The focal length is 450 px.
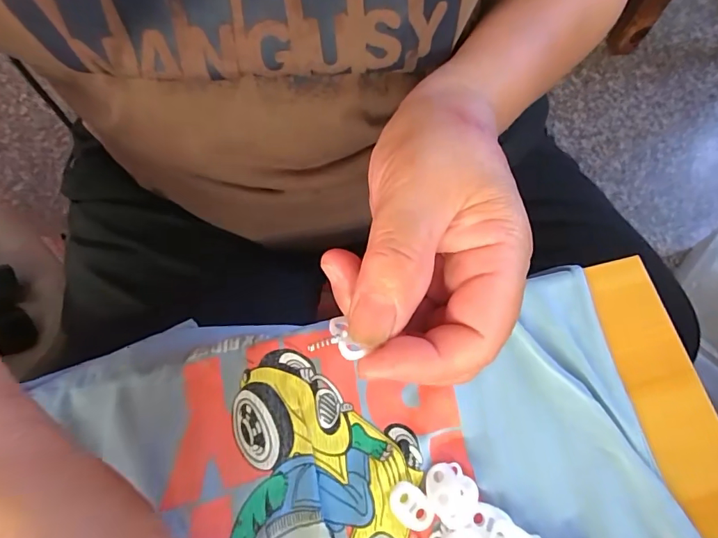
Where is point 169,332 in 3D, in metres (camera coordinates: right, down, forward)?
(-0.111, 0.037, 0.272)

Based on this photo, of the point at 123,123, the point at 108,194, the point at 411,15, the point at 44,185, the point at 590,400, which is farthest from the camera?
the point at 44,185

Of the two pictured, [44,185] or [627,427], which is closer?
[627,427]

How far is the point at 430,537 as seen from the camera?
211mm

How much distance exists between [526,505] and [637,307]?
5.02 inches

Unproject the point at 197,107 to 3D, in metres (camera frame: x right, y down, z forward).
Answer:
(-0.085, -0.086, 0.237)

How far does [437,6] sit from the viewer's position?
0.202 meters

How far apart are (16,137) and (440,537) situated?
1.116 meters

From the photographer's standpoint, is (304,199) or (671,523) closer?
(671,523)

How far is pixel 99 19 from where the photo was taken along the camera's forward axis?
193 mm

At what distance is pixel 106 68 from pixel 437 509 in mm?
258

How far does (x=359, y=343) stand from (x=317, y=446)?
10.1 cm

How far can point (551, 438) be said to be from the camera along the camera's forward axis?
22.2 cm

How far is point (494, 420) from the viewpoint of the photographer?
0.739 feet

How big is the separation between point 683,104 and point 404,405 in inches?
43.46

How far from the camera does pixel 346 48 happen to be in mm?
209

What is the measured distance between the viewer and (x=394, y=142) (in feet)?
0.542

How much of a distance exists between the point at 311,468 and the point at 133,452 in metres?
0.086

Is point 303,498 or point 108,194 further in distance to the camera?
point 108,194

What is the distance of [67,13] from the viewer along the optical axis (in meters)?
0.188

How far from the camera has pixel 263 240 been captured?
1.083ft

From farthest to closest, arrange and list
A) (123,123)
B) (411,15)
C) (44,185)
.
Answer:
(44,185) > (123,123) > (411,15)

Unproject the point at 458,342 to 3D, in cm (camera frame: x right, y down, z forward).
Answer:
(3.2, 2.3, 14.4)
